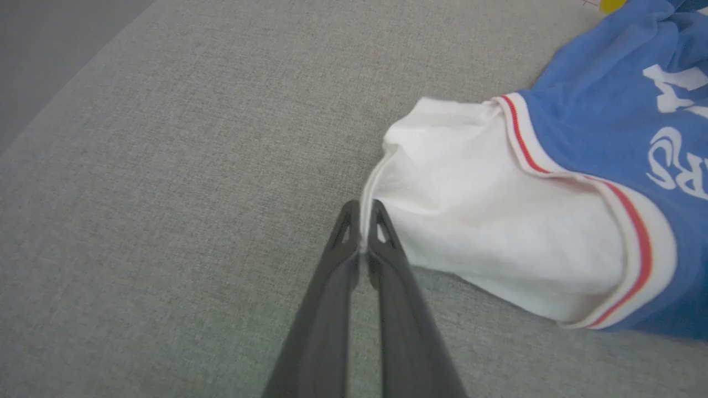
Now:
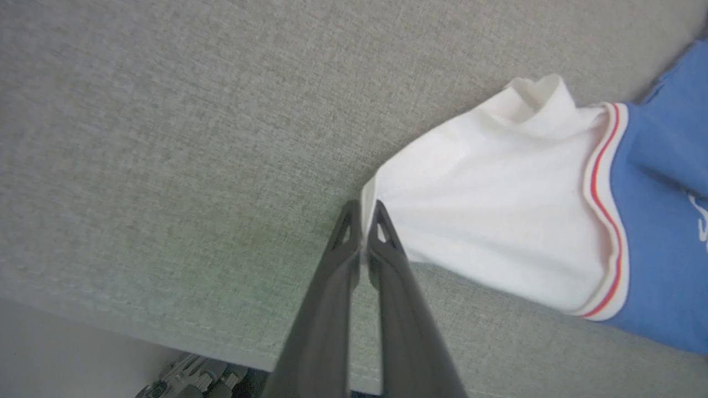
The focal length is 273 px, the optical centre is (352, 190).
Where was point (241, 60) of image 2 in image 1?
[221, 349]
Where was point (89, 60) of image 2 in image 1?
[109, 370]
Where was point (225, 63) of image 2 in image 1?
[208, 355]
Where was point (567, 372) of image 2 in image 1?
out of view
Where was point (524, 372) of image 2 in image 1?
out of view
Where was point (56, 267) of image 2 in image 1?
out of view
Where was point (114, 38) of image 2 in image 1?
[126, 348]
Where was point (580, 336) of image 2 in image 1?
out of view
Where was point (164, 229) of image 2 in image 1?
out of view
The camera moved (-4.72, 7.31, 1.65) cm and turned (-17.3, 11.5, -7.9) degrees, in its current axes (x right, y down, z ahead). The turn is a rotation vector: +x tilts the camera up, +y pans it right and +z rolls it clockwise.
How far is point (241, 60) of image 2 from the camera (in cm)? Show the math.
Match in image 1: (221, 349)
Lens distortion: small
With the camera's turn undone = (221, 349) rotated by (17.3, -11.5, 7.9) degrees = (150, 243)
Shift in y = 243 - 60 = 183 px
Pixels from centre = 243 - 190 = 53 px
Depth = (focal length * move down - pixels from centre * move ahead) / shift = (273 * 7.31 - 53 * 1.65) / 183 = (1995.63 - 87.45) / 183 = 1908.18 / 183 = 10.4 cm
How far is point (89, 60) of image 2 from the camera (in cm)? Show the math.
Match in image 1: (109, 370)
Lens distortion: too large to triangulate
Depth by eye ≈ 8.8 cm
